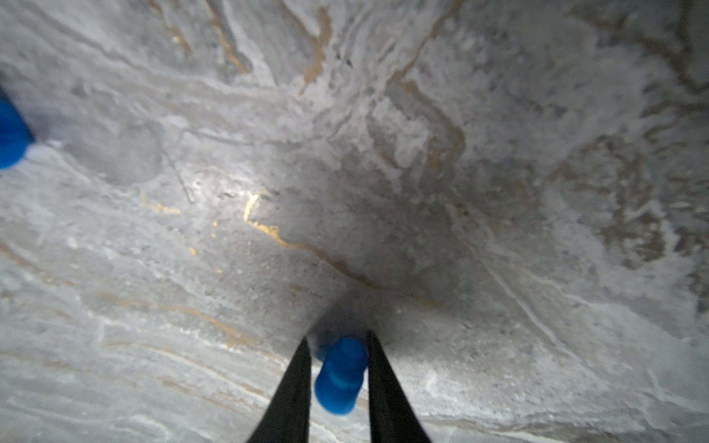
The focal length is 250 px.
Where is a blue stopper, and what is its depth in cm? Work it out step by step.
Pixel: (340, 373)
Edges: (321, 368), (362, 382)
Span in pixels = sqrt((362 - 321)^2 + (382 - 368)^2) = 43 px
Actual span: about 1.5 cm
Depth = focal length * actual span / span in pixels = 250 * 1.5 / 43 = 8.7 cm
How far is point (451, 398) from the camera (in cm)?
10.7
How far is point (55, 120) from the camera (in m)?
0.061
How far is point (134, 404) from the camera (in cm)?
10.8
